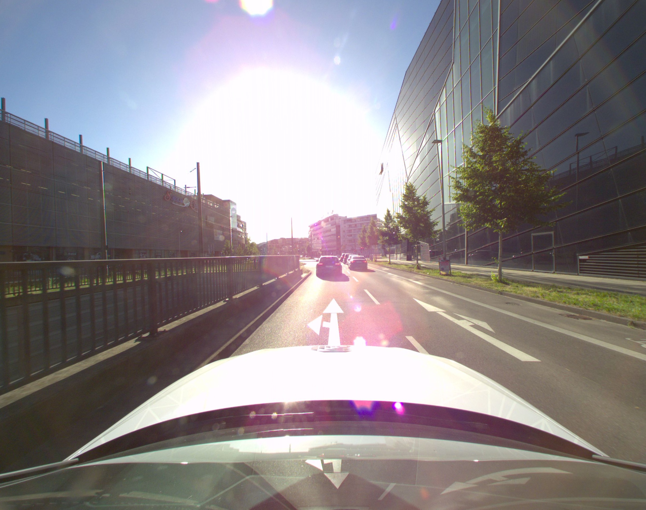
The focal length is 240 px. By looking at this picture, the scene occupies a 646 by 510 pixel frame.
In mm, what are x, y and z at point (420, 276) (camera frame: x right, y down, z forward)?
(6295, 1500, 16421)

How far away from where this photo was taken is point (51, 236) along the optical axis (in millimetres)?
39225

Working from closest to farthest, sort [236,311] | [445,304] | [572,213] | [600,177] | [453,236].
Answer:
1. [236,311]
2. [445,304]
3. [600,177]
4. [572,213]
5. [453,236]

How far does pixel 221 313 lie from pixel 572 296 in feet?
32.6

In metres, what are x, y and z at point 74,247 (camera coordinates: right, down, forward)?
(-44.81, -1.10, 42.87)

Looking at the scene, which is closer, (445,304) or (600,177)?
(445,304)

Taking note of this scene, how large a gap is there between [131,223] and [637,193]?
2905 inches

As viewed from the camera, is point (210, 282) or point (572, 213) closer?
point (210, 282)

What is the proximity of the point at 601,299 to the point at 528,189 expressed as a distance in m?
4.38

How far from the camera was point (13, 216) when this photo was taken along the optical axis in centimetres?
3498

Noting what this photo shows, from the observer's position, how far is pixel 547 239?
1309 cm

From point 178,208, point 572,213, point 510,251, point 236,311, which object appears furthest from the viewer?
point 178,208

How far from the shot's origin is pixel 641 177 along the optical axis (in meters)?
9.02

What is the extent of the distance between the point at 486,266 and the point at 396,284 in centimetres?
1095

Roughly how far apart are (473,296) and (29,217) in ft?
191

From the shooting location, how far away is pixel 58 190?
40584 mm

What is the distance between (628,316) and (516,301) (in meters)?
2.49

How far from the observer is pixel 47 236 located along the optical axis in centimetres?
3876

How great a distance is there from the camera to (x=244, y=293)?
6689 millimetres

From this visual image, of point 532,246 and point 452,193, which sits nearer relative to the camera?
point 452,193

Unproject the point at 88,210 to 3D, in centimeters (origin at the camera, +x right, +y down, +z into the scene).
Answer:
(-4560, -809, 4605)

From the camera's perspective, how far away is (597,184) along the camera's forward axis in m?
10.5

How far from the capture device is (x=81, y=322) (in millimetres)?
2293
